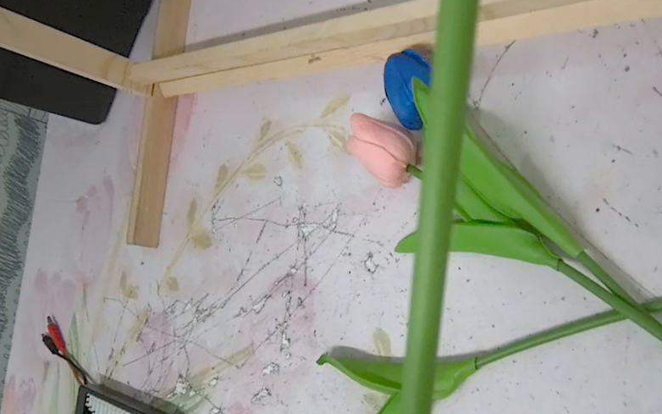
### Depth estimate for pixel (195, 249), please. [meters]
The camera is 0.495 m from pixel (195, 249).

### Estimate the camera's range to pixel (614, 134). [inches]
Estimated at 10.7 in.

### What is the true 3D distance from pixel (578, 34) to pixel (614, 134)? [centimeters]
Around 5.7 cm, point to point.

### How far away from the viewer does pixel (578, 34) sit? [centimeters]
Depth: 29.5 cm.

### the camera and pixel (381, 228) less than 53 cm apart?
yes

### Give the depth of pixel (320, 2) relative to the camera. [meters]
Around 0.441 m.

